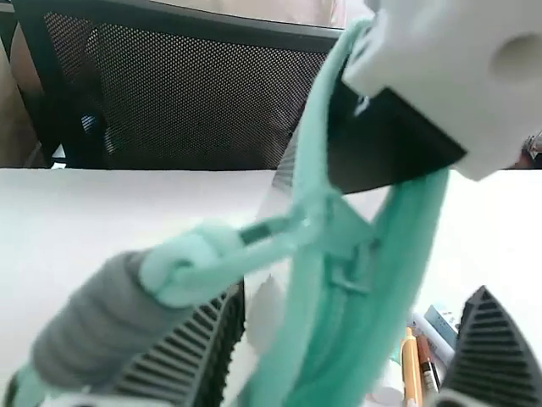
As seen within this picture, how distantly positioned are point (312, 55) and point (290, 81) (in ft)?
0.162

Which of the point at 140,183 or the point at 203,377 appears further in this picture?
the point at 140,183

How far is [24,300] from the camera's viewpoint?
0.299m

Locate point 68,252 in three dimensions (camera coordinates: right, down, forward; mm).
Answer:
(-186, 43, 350)

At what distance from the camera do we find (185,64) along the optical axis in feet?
1.596

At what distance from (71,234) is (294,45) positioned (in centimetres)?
33.5

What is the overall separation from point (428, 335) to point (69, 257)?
31.6cm

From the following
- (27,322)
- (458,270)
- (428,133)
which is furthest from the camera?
(458,270)

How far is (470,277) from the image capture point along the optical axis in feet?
1.249

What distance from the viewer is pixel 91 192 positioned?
435mm

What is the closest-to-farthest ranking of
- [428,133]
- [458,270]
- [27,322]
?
1. [428,133]
2. [27,322]
3. [458,270]

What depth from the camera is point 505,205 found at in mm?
510

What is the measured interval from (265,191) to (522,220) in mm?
326

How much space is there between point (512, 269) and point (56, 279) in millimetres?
437

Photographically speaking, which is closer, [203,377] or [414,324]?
[203,377]

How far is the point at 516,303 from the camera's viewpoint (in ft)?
1.165

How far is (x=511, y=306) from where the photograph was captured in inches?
13.84

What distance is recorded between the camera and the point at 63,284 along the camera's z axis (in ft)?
1.042

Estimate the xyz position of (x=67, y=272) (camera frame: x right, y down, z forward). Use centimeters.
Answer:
(-17.5, 5.7, 32.9)

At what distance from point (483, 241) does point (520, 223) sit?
8.0 centimetres

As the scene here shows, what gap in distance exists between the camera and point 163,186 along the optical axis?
462 mm

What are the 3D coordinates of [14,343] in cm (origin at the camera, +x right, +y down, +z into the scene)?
(-18.0, 9.7, 26.7)

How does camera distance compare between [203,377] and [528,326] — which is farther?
[528,326]
